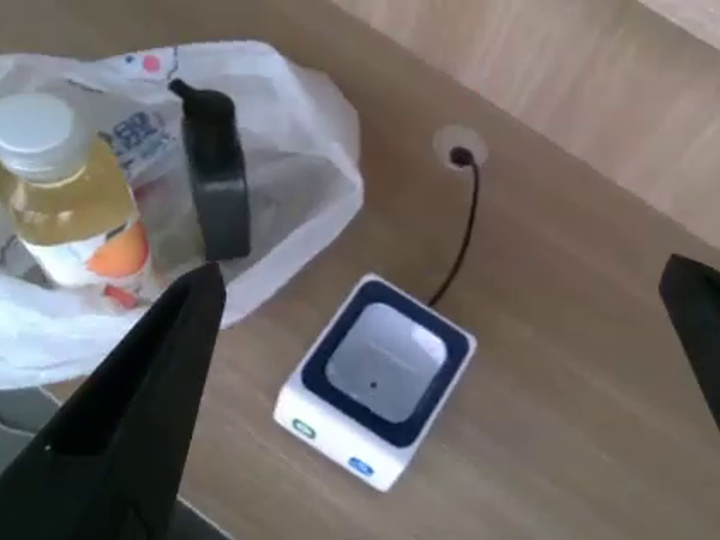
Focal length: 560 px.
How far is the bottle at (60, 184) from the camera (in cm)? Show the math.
True size ≈ 12.3 cm
Edges: (19, 95), (113, 298)
Size in the image = √((113 − 19)² + (298 − 95)²) = 224 px
Distance from the camera = focal length × true size / size in the image = 560 × 12.3 / 224 = 30.8 cm
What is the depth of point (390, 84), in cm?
60.6
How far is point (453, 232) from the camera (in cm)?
52.4
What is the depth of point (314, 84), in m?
0.478
